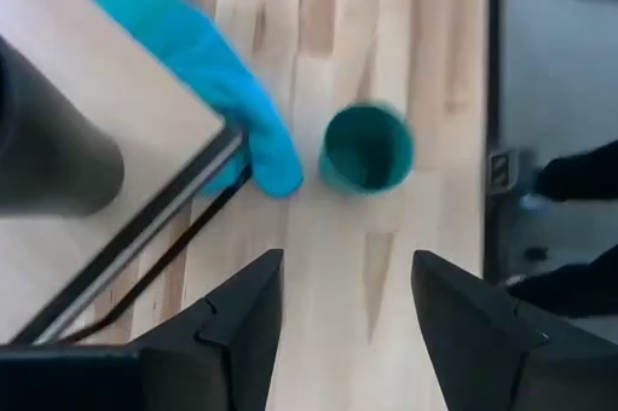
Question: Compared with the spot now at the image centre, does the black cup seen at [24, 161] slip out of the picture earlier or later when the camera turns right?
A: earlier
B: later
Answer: A

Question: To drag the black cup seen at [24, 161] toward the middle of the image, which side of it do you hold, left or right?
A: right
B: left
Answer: A

